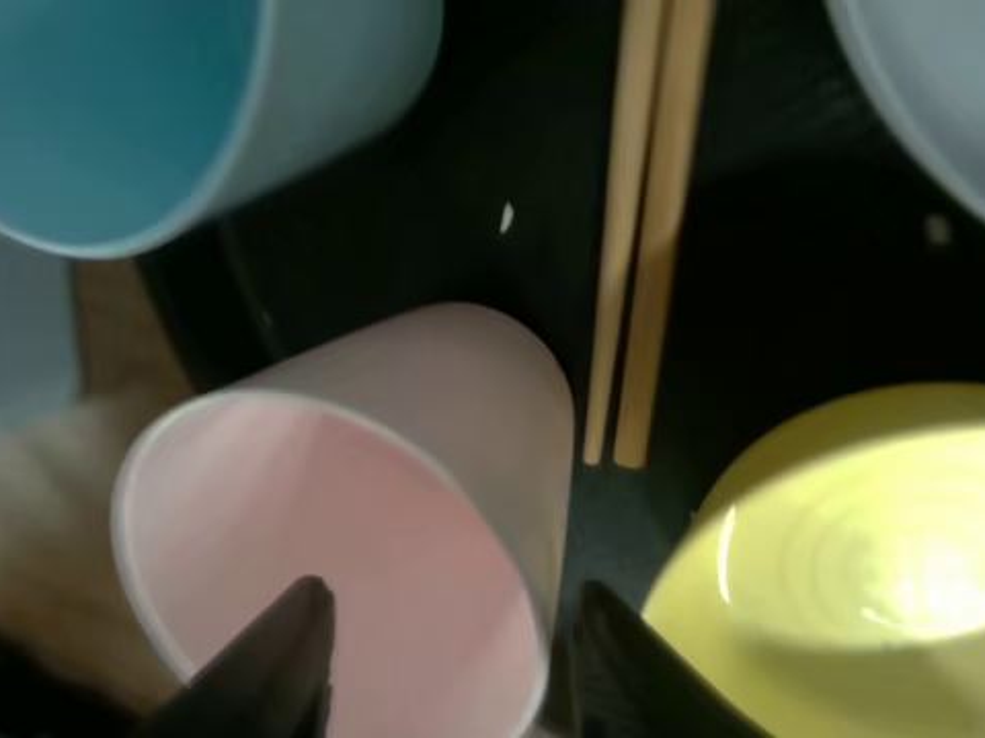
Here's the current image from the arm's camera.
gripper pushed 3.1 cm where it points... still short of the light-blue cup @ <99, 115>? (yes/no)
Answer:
Yes.
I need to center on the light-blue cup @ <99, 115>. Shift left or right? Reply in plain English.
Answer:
To center on the light-blue cup @ <99, 115>, the arm must translate left.
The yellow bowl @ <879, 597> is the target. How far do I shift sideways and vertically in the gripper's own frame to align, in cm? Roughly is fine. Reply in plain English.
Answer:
The in-plane displacement from the gripper axis to the yellow bowl @ <879, 597> amounts to 10 cm to the right and 5 cm down.
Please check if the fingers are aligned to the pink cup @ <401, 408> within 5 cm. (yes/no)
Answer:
Yes.
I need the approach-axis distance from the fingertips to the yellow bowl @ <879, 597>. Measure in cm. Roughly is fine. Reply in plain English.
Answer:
The approach depth from the fingertips to the yellow bowl @ <879, 597> is about 5 cm.
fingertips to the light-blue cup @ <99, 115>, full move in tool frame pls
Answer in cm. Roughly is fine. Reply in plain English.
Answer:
The hand-frame displacement from the fingertips to the light-blue cup @ <99, 115> is 6 cm to the left, 6 cm up and 5 cm forward.
